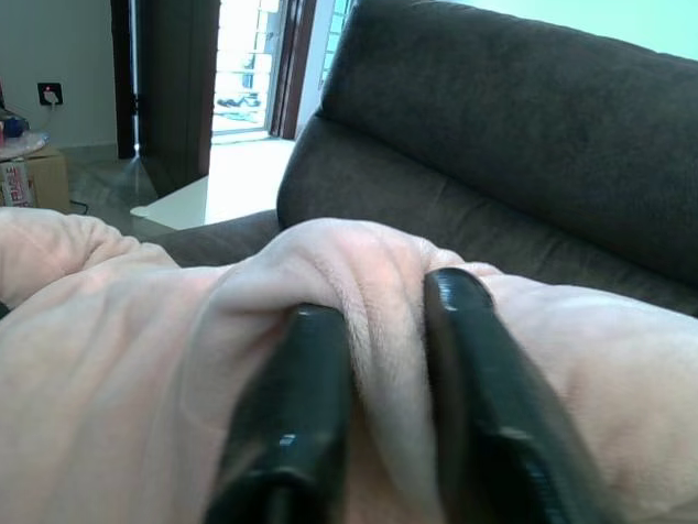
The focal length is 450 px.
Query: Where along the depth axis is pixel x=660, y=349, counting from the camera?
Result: 7.6 cm
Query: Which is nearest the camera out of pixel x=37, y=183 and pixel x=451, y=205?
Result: pixel x=451, y=205
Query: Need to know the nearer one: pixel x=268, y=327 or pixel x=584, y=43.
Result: pixel x=268, y=327
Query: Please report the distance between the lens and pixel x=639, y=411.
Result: 7.0 cm
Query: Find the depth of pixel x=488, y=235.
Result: 55.2 cm
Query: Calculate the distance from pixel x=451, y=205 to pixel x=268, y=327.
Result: 51.7 cm
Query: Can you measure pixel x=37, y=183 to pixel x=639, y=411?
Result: 125.5 cm
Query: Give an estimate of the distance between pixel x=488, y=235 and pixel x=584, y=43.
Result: 24.3 cm
